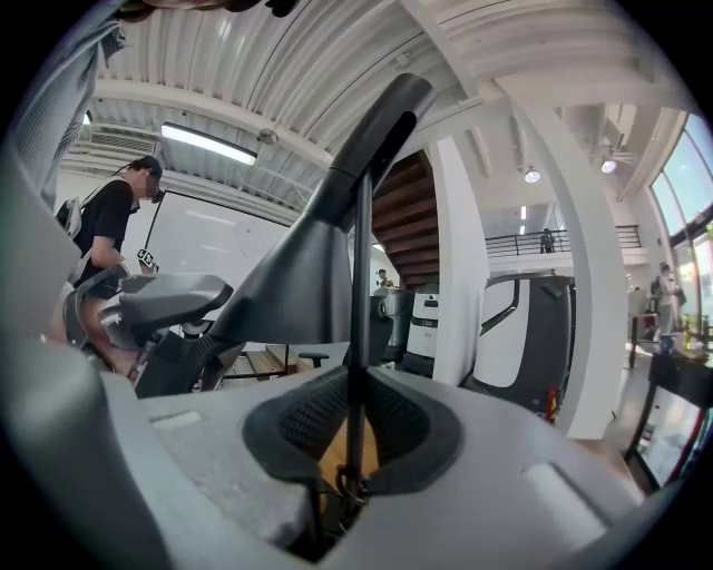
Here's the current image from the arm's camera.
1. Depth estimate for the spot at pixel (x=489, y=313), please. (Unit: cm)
105.3 cm from the camera.
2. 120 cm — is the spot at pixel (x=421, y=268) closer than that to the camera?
No.
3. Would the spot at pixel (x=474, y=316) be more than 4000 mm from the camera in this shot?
No.
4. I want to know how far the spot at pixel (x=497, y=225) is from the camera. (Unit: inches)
197.8 in, roughly.
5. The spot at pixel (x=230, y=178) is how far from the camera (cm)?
Roughly 212.7 cm.
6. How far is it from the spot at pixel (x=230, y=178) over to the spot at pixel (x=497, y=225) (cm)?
Around 788.3 cm, point to point.
